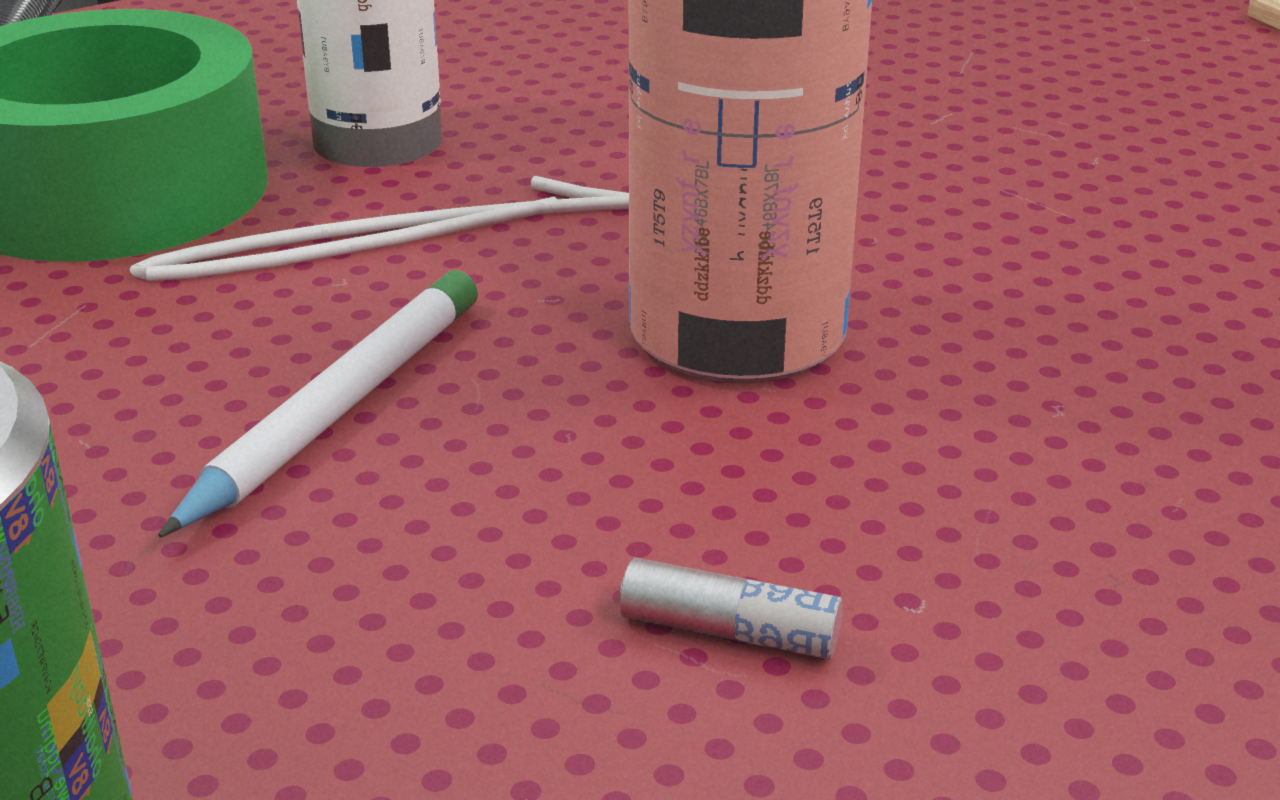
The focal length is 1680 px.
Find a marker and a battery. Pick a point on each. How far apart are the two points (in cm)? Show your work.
Marker: pixel (323, 400), depth ≈ 45.9 cm
Battery: pixel (731, 607), depth ≈ 38.2 cm
Difference in the image plane ≈ 11.7 cm
Depth difference = 45.9 - 38.2 = 7.7 cm
Straight-line distance = √(difference in the image plane² + depth difference²) = √(11.7² + 7.7²) = 14.0 cm
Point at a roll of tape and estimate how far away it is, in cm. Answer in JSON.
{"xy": [125, 147], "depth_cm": 53.7}
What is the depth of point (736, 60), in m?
0.432
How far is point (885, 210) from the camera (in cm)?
58.7
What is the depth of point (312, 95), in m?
0.614
